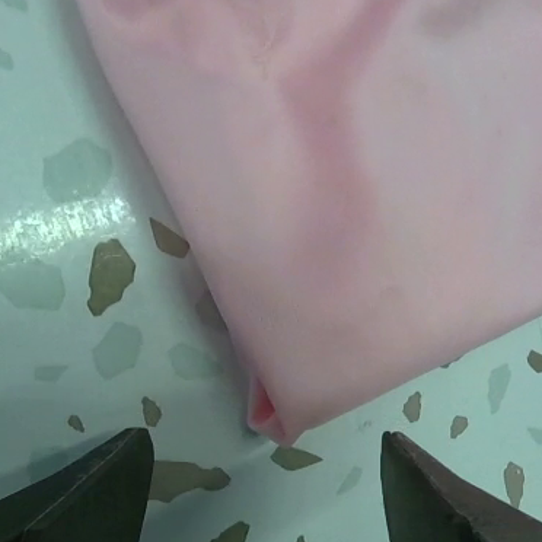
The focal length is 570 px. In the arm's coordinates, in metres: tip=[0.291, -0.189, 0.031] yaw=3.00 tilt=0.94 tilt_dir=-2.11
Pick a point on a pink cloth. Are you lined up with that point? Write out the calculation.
Pink cloth: pixel (398, 177)
Going straight down, the gripper lands at: (229, 431)
Offset right in the picture ≈ 0.043 m
Offset up in the picture ≈ 0.076 m
Picture right, in the arm's axes = (cos(yaw), sin(yaw)) = (cos(3.00), sin(3.00)) = (-0.990, 0.141)
Picture up, in the arm's axes = (-sin(yaw), cos(yaw)) = (-0.141, -0.990)
Move = offset right * picture right + offset up * picture up = 0.043 * (-0.990, 0.141) + 0.076 * (-0.141, -0.990) = (-0.053, -0.069) m
Target = tip + move = (0.291, -0.189) + (-0.053, -0.069) = (0.238, -0.258) m
Length of the move = sqrt((-0.053)^2 + (-0.069)^2) = 0.087 m
Lined up (within 0.02 m)? 0.087 >= 0.02, so no
